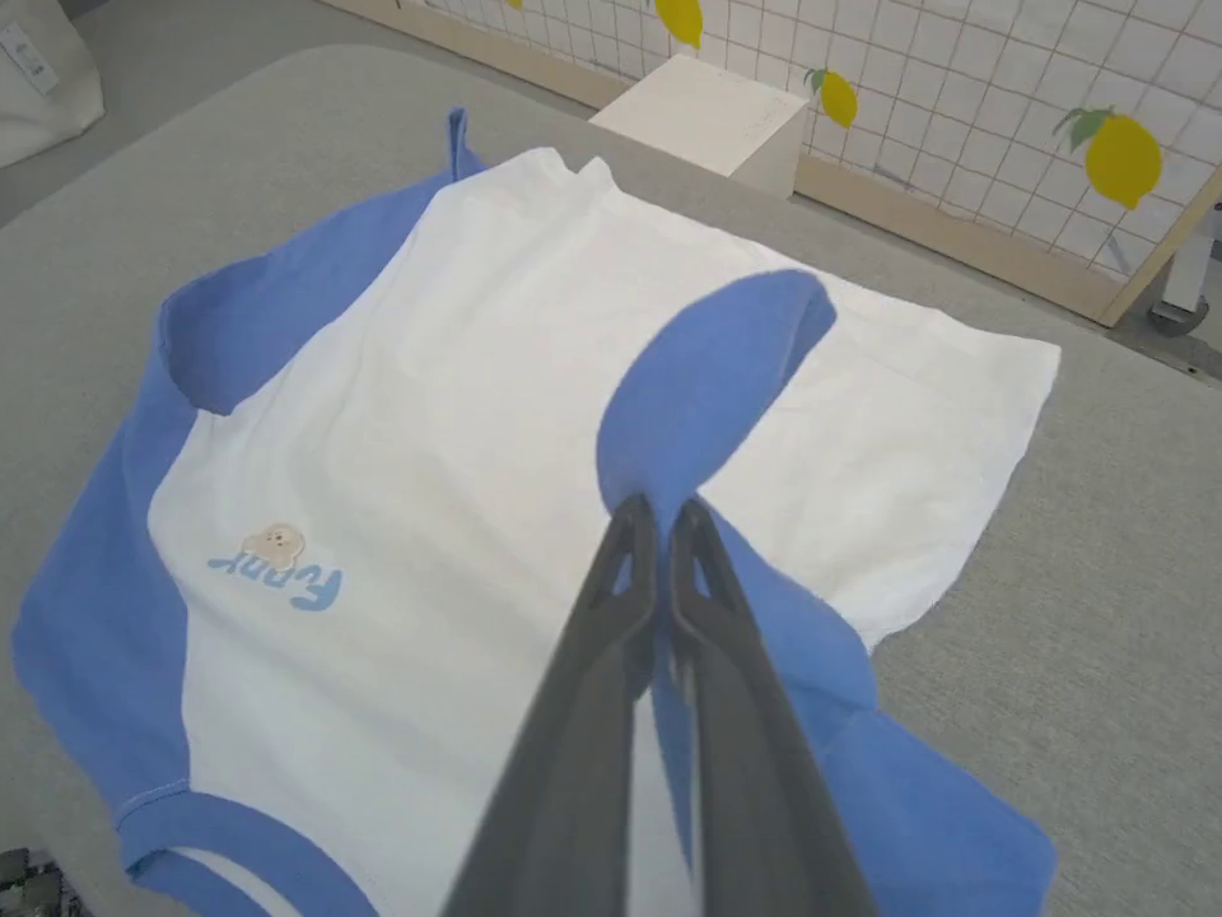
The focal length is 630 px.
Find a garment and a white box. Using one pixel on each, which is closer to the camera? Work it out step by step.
Garment: pixel (295, 609), depth: about 27.1 cm
White box: pixel (708, 116), depth: about 84.3 cm
Comparison: 27.1 < 84.3
Closer to the camera: garment
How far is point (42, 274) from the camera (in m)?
0.402
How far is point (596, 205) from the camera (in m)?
0.392
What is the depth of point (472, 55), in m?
1.212
